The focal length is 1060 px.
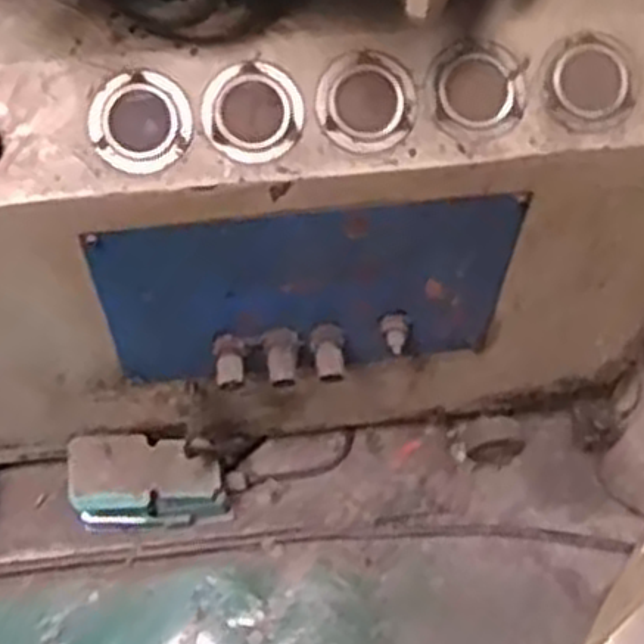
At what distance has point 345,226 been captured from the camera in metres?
1.03

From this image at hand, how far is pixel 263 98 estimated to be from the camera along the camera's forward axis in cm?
92.4

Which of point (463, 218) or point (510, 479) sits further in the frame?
point (510, 479)

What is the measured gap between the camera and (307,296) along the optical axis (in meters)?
1.15

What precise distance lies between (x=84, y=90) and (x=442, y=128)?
320 mm

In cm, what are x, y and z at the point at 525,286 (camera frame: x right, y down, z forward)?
(22.7, -4.0, 118.5)

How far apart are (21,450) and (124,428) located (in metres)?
0.15

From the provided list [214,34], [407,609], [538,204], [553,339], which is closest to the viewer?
[214,34]

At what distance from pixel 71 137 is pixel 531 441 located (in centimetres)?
91.4

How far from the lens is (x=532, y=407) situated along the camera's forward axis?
5.019 feet

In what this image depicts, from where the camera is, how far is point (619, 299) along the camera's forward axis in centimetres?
122.8

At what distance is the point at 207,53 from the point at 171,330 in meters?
0.36

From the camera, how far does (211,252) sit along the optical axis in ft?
3.41

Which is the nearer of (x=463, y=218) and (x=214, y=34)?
(x=214, y=34)

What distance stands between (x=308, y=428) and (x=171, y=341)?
1.130 ft

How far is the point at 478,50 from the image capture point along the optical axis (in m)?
0.94

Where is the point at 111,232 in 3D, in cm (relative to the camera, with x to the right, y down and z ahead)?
(-19.5, -8.3, 97.2)

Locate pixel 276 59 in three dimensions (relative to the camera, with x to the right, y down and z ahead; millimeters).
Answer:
(-41, -234, 928)

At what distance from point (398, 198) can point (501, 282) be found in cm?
23.1

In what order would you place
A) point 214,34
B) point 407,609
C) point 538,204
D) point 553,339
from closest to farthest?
point 214,34
point 538,204
point 553,339
point 407,609

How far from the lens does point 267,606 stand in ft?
4.75

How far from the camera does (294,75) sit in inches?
36.52
